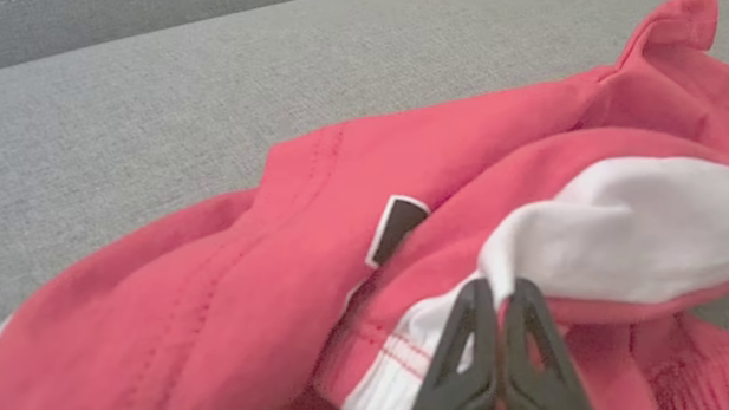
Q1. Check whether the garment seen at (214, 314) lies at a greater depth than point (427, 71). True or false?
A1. false

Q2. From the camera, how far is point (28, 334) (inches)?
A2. The depth is 4.9 in.

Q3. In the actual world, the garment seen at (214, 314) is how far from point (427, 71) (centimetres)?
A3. Roughly 20.9 cm.

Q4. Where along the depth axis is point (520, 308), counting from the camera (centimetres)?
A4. 8.7 cm.

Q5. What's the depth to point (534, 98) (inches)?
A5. The depth is 6.0 in.

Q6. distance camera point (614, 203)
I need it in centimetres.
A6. Looks like 11.0 cm.

